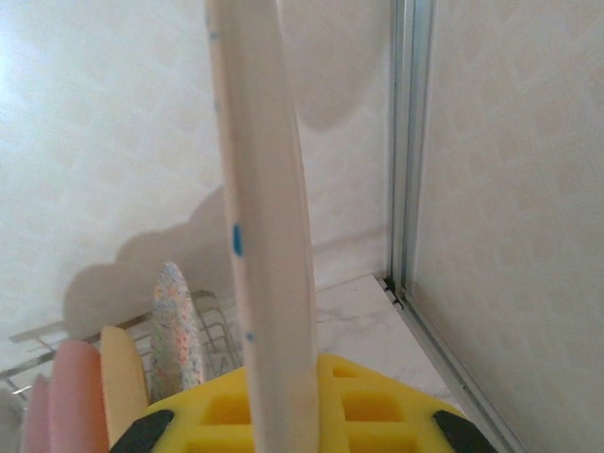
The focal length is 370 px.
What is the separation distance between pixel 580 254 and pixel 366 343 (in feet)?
1.022

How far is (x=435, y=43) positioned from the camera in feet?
1.277

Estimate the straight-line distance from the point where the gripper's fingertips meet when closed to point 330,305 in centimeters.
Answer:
51.5

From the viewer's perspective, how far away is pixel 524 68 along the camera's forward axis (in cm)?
29.4

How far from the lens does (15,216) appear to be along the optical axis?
0.395m

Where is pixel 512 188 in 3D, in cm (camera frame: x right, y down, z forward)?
(19.7, -3.9, 34.4)

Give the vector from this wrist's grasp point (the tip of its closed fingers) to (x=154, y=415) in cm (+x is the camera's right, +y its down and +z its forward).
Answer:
(-2.5, -0.5, -3.1)

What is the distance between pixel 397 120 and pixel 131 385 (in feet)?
1.323

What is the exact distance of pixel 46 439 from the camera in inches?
11.61

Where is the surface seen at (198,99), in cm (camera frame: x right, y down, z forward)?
(-10.7, -13.5, 38.5)

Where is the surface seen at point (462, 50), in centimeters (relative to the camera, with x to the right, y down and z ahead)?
(15.4, -17.2, 35.3)

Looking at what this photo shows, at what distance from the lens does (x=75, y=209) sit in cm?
41.1

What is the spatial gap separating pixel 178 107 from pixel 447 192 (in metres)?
0.323

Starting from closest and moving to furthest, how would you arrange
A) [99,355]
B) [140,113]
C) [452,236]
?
[99,355], [140,113], [452,236]

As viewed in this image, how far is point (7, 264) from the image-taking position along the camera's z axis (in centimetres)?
42.5

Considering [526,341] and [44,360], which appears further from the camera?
[44,360]

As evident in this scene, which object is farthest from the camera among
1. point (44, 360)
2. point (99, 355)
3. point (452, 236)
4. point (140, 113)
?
point (44, 360)

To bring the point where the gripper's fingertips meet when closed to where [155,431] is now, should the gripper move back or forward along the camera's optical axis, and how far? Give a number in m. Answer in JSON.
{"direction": "back", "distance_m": 0.036}

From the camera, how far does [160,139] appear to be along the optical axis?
39.6cm

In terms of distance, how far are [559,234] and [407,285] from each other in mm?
335

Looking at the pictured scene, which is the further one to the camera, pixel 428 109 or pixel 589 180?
pixel 428 109

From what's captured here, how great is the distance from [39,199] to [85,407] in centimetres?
22.3

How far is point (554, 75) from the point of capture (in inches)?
10.68

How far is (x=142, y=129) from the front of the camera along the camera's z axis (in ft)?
1.261

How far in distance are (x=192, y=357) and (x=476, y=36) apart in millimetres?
384

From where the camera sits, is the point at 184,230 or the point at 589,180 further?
the point at 184,230

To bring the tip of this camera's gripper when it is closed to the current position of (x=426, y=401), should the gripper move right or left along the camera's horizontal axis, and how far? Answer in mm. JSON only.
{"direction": "right", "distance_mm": 22}
